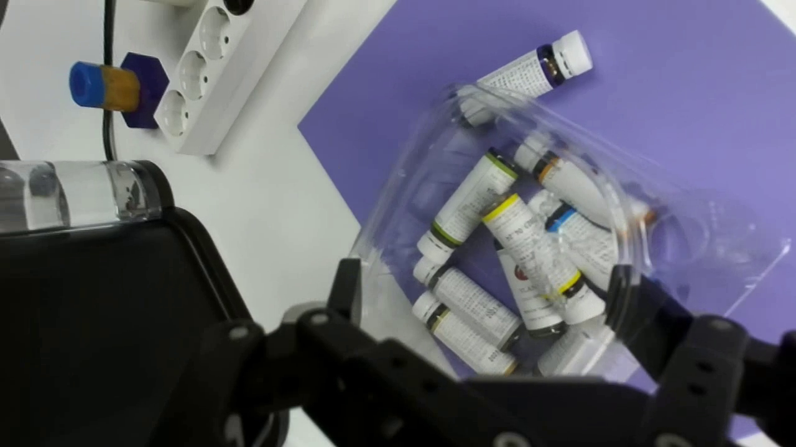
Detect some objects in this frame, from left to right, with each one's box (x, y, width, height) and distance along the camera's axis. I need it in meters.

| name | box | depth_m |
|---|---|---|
| black tray | [0, 207, 250, 240] | 0.375 |
| blue and orange cylinder | [69, 62, 72, 50] | 0.432 |
| black cable | [102, 0, 14, 161] | 0.549 |
| dark blue hexagonal block | [121, 52, 48, 77] | 0.462 |
| white power strip | [155, 0, 151, 155] | 0.363 |
| purple sheet | [299, 0, 497, 341] | 0.232 |
| small white bottle | [412, 291, 106, 85] | 0.297 |
| small white bottle | [413, 257, 110, 94] | 0.288 |
| small white bottle | [417, 148, 101, 117] | 0.274 |
| small white bottle | [457, 30, 136, 97] | 0.255 |
| small white bottle | [483, 194, 122, 131] | 0.248 |
| small white bottle | [494, 240, 72, 98] | 0.272 |
| small white bottle | [514, 130, 141, 98] | 0.255 |
| small white bottle | [528, 189, 90, 102] | 0.251 |
| small white bottle | [532, 315, 83, 62] | 0.262 |

